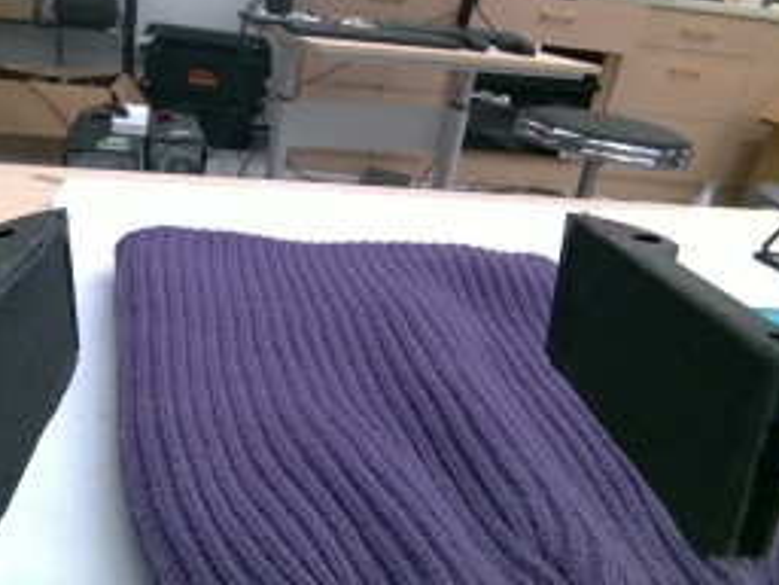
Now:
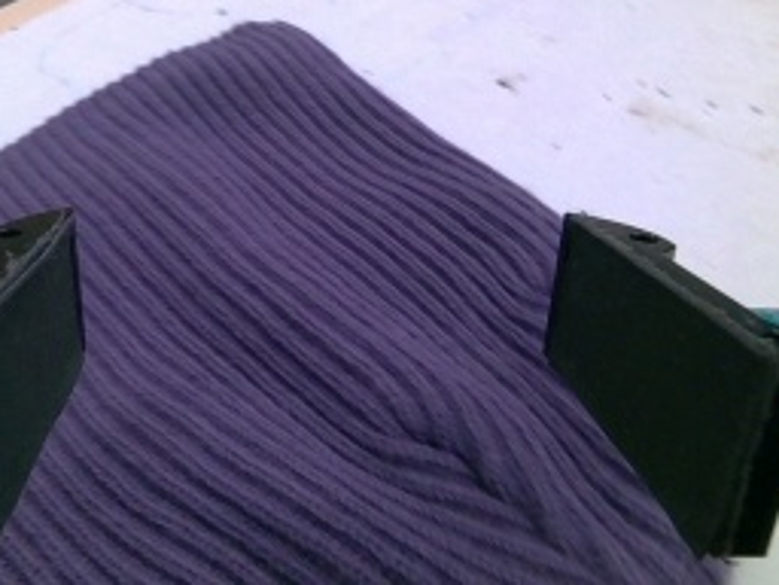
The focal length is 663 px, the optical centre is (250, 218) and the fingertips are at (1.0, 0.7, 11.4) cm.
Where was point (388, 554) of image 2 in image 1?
out of view
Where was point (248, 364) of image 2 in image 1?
[422, 442]
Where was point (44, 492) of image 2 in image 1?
[230, 426]
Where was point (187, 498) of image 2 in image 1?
[333, 478]
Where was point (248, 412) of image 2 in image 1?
[406, 464]
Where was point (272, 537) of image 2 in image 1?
[387, 532]
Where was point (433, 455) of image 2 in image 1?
[557, 579]
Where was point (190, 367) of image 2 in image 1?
[375, 421]
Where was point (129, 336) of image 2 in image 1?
[337, 383]
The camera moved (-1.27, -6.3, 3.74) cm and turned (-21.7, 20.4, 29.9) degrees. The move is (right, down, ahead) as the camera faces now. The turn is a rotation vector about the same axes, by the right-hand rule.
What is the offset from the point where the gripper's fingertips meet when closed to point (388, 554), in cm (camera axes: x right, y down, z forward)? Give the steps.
Same point in image 1: out of view, so can't triangulate
Estimated depth ≈ 13.0 cm
Right of the camera = (x - centre x) * depth / focal length = (388 - 250) * 13.0 / 663 = 2.7 cm
Down from the camera = (y - centre y) * depth / focal length = (554 - 218) * 13.0 / 663 = 6.6 cm
From the fingertips = (right, down, depth) - fingertips = (2.7, 6.6, 13.0) - (1.0, 0.7, 11.4) = (1.7, 5.9, 1.6) cm
Is that point where the fingertips would close? no
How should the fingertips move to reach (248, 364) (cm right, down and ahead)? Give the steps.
Same point in image 1: (422, 442)
Lens distortion: small
Without the rotation = (422, 442) rotated by (21.7, -20.4, -29.9) degrees = (207, 140)
Shift in y = 140 - 364 = -224 px
Pixels from centre = 140 - 218 = -78 px
Depth = (focal length * move down - pixels from centre * move ahead) / shift = (663 * (-6.3) - (-78) * 3.74) / (-224) = (-4176.9 - (-291.72)) / (-224) = -3885.18 / (-224) = 17.3 cm
Right of the camera = (x - centre x) * depth / focal length = (248 - 250) * 17.3 / 663 = -0.1 cm
Down from the camera = (y - centre y) * depth / focal length = (364 - 218) * 17.3 / 663 = 3.8 cm
From the fingertips = (right, down, depth) - fingertips = (-0.1, 3.8, 17.3) - (1.0, 0.7, 11.4) = (-1.1, 3.1, 5.9) cm
Is that point where the fingertips would close? no
